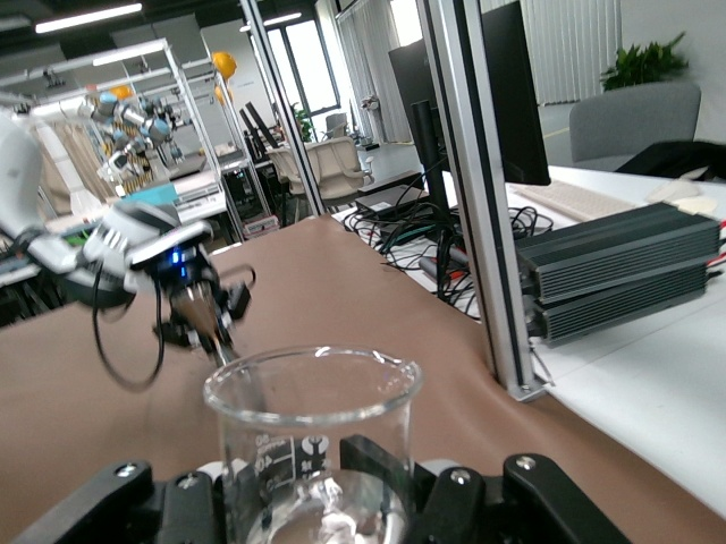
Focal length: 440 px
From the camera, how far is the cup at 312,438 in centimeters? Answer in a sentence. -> The picture puts the cup at 312,438 at a depth of 9.5 cm.
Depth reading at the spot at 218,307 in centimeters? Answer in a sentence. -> The distance between the lens and the spot at 218,307 is 62.4 cm.
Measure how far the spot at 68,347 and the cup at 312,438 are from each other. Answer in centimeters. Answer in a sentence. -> Measured in 3D, the distance from the spot at 68,347 to the cup at 312,438 is 125.3 cm.
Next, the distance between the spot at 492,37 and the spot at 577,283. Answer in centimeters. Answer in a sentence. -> The Euclidean distance from the spot at 492,37 to the spot at 577,283 measures 46.3 cm.
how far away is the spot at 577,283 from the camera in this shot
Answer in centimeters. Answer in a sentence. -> Seen from the camera, the spot at 577,283 lies at a depth of 58.6 cm.
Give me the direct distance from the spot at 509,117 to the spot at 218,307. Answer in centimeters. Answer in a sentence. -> Between the spot at 509,117 and the spot at 218,307, the distance is 61.3 cm.
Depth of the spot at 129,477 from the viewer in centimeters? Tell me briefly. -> The spot at 129,477 sits 9.8 cm from the camera.
